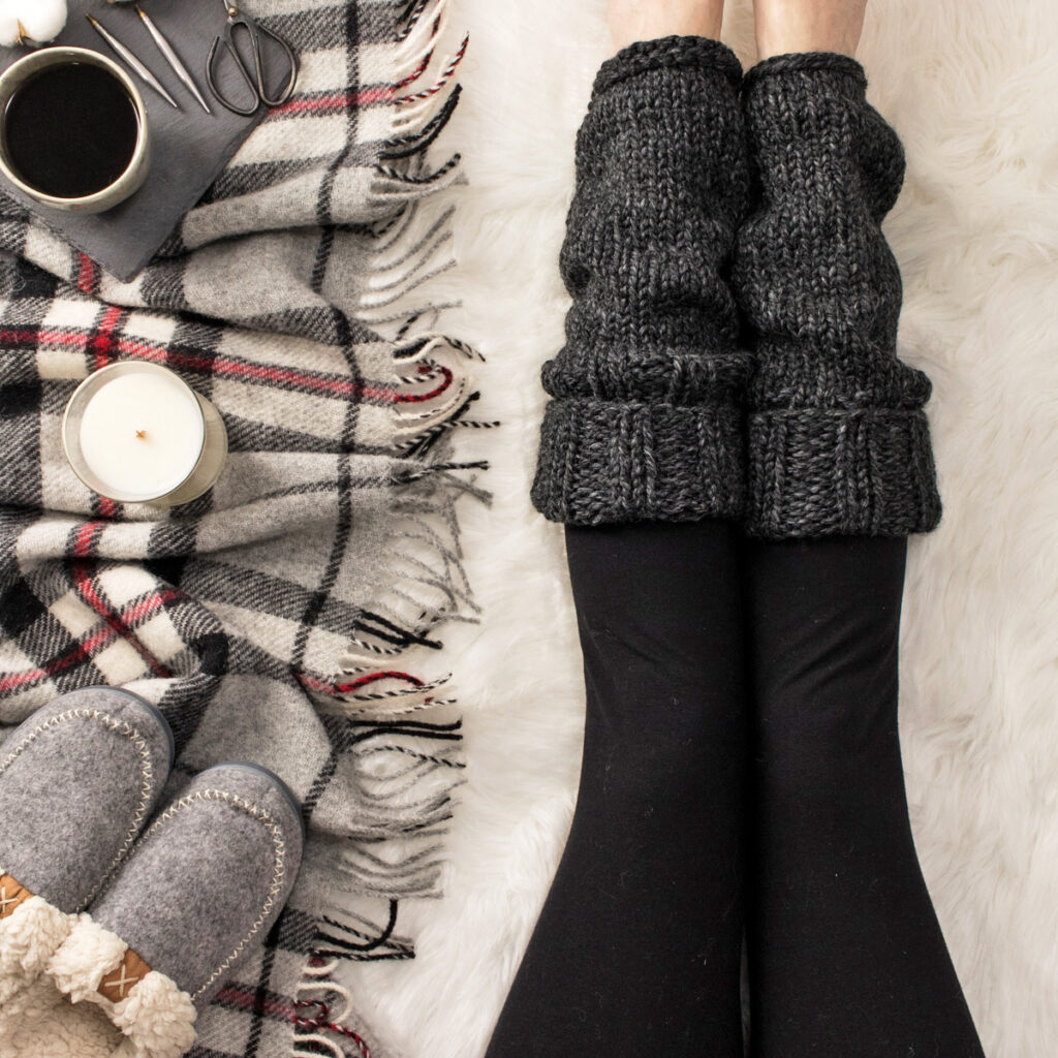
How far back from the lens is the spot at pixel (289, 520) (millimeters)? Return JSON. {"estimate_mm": 883}
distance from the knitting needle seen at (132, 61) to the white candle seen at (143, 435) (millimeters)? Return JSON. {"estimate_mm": 233}
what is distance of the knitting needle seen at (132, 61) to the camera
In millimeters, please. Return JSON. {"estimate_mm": 865}
